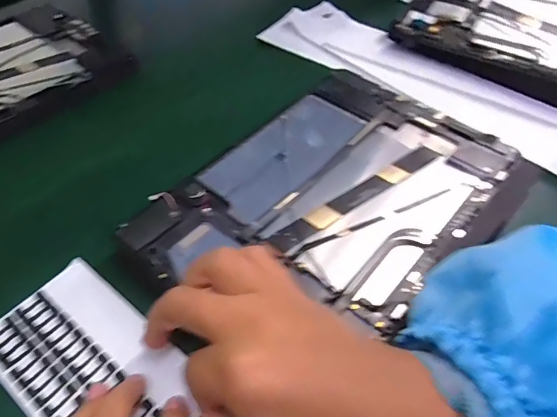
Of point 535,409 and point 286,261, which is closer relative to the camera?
point 535,409

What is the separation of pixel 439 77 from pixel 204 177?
259mm

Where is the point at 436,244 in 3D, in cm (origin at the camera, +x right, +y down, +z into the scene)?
(8.8, 2.1, 26.8)

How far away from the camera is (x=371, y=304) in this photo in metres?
0.235

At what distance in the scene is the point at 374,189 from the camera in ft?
0.961

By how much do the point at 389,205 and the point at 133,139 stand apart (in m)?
0.200

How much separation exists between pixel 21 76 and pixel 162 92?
5.07 inches

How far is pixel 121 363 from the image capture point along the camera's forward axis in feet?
0.711

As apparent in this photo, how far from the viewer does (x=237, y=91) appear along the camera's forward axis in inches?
15.60

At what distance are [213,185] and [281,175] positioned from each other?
0.047m

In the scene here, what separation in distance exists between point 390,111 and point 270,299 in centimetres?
21.3

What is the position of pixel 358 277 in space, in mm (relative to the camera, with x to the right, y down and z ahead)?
(42, 38, 246)

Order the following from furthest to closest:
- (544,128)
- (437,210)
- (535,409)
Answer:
(544,128) > (437,210) > (535,409)

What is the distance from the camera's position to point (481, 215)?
0.290m

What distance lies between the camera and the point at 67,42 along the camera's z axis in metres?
0.401

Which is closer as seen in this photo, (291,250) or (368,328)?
(368,328)

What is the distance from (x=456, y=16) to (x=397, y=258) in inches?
11.80

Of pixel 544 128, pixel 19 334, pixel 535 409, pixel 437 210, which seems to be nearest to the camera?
pixel 535 409

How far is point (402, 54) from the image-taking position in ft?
1.449

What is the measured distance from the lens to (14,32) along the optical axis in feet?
1.320

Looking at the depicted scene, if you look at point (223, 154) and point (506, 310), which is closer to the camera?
point (506, 310)

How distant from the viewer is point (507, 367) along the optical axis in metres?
0.166

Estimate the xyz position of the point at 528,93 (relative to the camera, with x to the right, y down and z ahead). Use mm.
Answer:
(211, -99, 424)
